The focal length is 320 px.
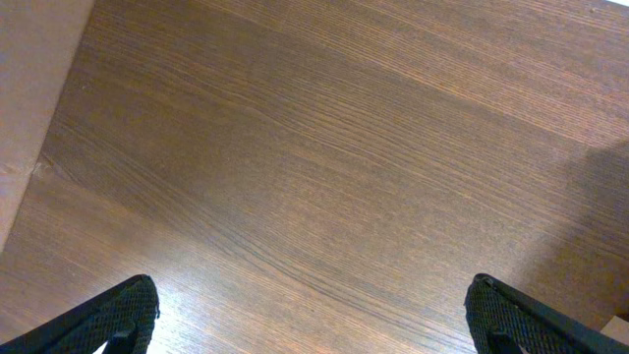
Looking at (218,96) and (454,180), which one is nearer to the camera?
(454,180)

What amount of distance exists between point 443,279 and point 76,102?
0.510 m

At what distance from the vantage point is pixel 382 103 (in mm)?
365

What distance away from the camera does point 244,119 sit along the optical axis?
0.386 meters

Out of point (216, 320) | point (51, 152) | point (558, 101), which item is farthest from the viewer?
point (51, 152)

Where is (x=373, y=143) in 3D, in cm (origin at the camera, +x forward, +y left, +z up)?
(36.6, -6.6, 4.0)

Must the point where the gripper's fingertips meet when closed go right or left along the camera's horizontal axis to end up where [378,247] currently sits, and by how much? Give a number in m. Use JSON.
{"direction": "right", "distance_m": 0.073}

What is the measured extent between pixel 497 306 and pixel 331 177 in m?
0.295

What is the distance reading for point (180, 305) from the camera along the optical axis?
1.296 ft

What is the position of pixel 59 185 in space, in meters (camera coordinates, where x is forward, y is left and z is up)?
(0.420, 0.341, -0.010)

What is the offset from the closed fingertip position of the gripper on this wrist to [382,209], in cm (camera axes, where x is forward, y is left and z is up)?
(26.8, -7.7, -0.3)

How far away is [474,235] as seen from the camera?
1.149 feet

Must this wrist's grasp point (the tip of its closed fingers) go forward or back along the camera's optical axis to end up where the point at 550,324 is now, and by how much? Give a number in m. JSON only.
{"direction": "back", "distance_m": 0.031}

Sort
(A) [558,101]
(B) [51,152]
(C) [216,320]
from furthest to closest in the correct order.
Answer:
(B) [51,152]
(C) [216,320]
(A) [558,101]

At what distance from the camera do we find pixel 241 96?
1.270ft

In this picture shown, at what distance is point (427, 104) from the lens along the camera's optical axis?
358 mm

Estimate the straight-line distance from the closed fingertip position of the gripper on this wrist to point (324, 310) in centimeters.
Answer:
30.1

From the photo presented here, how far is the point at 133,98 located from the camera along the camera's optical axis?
40.6 cm

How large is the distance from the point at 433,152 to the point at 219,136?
25.3 centimetres

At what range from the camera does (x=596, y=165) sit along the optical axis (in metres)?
0.335

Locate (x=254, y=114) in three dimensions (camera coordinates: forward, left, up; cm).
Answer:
(38.5, 7.4, 7.6)

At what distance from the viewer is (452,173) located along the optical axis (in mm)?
354

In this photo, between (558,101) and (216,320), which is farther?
(216,320)

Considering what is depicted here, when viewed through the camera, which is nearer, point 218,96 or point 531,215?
point 531,215

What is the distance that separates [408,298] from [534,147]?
8.46 inches

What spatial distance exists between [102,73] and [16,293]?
31.9 cm

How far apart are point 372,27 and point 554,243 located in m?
0.312
